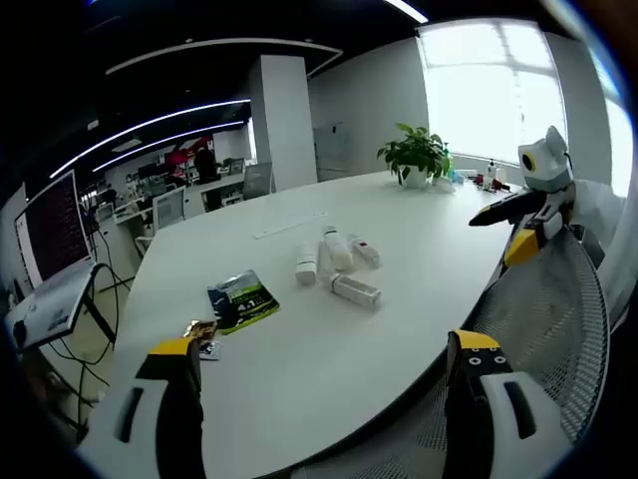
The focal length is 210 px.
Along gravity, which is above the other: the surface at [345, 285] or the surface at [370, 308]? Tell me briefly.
Of the surface at [345, 285] and the surface at [370, 308], the surface at [345, 285] is higher.
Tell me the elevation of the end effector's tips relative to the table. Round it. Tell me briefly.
The tool tip's height over the table is 15 centimetres.
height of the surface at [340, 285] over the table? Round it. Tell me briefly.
The surface at [340, 285] is 2 centimetres above the table.
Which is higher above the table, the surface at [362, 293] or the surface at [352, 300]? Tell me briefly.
The one that's higher is the surface at [362, 293].
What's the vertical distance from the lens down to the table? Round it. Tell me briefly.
The camera is 25 centimetres above the table.
